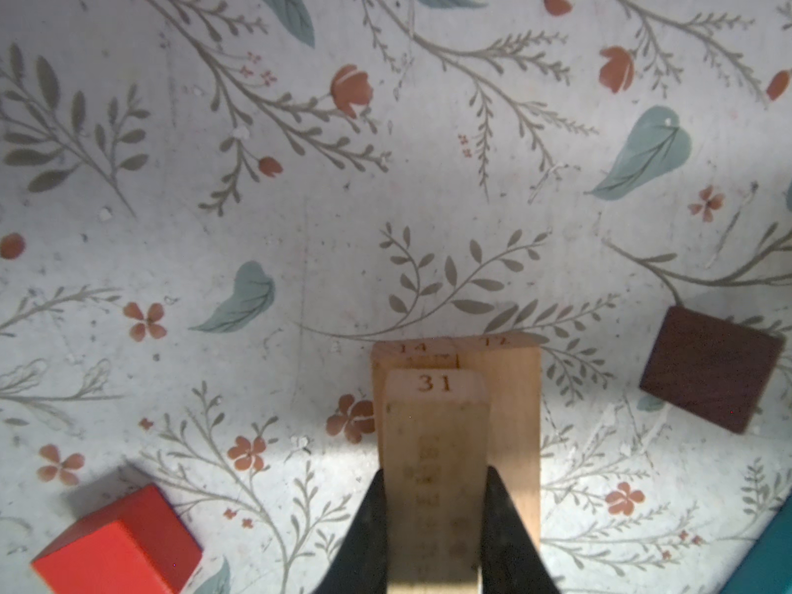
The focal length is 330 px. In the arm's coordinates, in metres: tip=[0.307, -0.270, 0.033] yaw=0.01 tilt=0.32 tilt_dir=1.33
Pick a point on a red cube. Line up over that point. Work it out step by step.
Red cube: pixel (124, 549)
Going straight down, the gripper lands at: (431, 490)
Error right in the picture ≈ -0.089 m
Error up in the picture ≈ -0.018 m
Picture right, in the arm's axes = (cos(yaw), sin(yaw)) = (cos(0.01), sin(0.01)) = (1.000, 0.010)
Picture up, in the arm's axes = (-sin(yaw), cos(yaw)) = (-0.010, 1.000)
Move = error right · picture right + error up · picture up = -0.089 · (1.000, 0.010) + (-0.018) · (-0.010, 1.000) = (-0.089, -0.019) m
Target = tip + move = (0.307, -0.270) + (-0.089, -0.019) = (0.218, -0.289) m
Distance to move = √((-0.089)² + (-0.019)²) = 0.091 m
Lined up before the move (within 0.02 m)? 0.091 ≥ 0.02, so no
